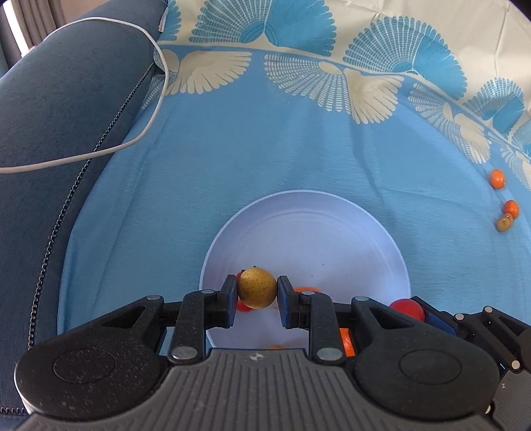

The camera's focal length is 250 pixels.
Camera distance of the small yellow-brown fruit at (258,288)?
About 5 in
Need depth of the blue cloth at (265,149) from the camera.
About 11 in
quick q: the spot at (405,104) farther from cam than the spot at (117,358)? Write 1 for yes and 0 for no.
1
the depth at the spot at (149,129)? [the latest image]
About 11 in
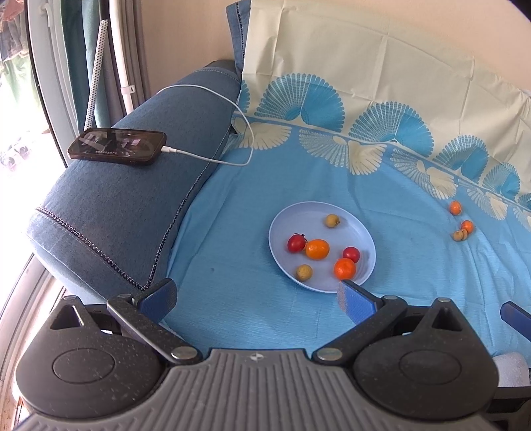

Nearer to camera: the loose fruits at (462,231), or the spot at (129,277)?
The spot at (129,277)
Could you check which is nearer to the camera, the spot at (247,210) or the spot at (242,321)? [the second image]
The spot at (242,321)
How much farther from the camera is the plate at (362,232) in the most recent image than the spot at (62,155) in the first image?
10 in
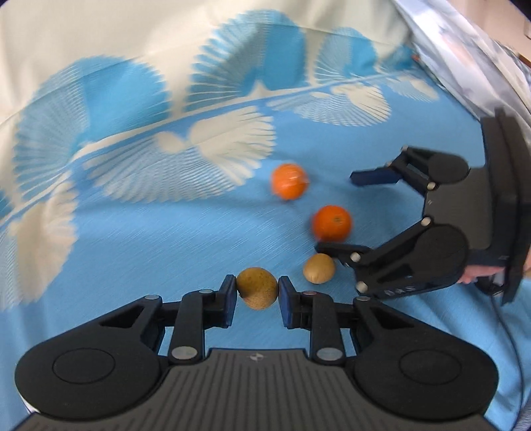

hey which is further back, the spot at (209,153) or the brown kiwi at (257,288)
The spot at (209,153)
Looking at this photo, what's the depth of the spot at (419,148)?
About 8 in
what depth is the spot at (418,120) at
About 15 in
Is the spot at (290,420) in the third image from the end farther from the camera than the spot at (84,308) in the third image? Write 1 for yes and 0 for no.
0
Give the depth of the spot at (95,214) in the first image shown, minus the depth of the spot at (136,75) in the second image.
-21 in
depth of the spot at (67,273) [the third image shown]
About 8 in
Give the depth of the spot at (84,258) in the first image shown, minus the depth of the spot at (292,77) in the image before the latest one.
-15 in
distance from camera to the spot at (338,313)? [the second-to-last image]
About 14 in
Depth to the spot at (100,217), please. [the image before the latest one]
About 10 in
